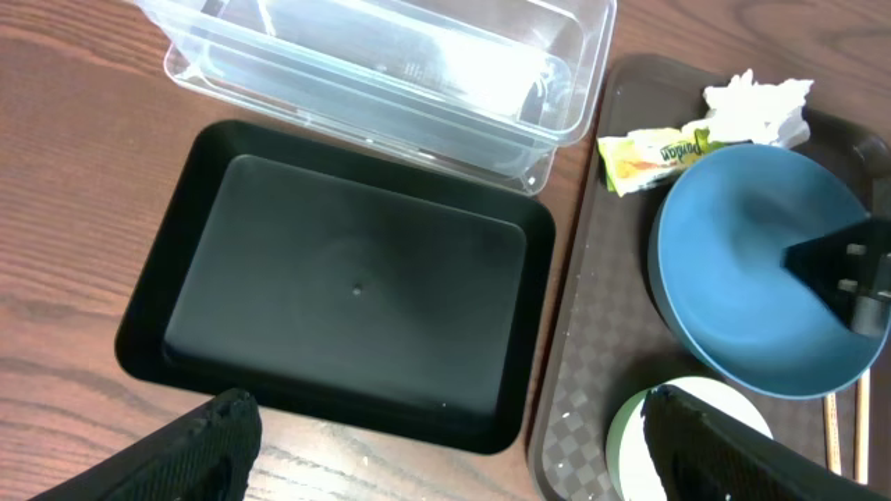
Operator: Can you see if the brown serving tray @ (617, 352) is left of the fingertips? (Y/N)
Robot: N.
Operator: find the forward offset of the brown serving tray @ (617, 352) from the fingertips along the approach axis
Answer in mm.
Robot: Approx. 220 mm.
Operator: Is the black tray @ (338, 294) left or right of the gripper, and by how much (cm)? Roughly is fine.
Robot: Left by 8 cm.
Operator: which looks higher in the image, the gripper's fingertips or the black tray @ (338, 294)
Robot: The black tray @ (338, 294).
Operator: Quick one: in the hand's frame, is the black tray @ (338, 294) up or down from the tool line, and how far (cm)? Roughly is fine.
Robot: Down by 11 cm.
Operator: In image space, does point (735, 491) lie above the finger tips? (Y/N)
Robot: N.
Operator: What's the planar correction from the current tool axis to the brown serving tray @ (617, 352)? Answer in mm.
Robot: Right by 135 mm; down by 161 mm.
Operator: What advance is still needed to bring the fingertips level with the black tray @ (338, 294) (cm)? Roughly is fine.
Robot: Approx. 22 cm.
